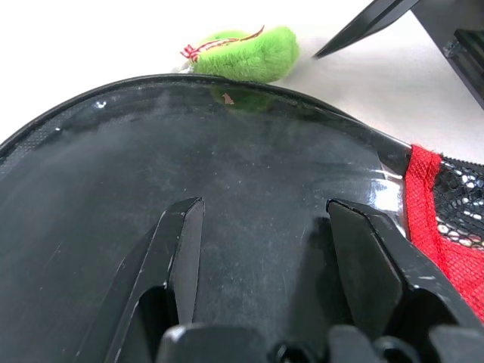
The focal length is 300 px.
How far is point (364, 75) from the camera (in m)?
0.197
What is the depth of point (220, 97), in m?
0.158
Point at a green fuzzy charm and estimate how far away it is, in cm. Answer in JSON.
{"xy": [262, 57], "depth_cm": 16.0}
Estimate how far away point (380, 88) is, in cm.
18.8
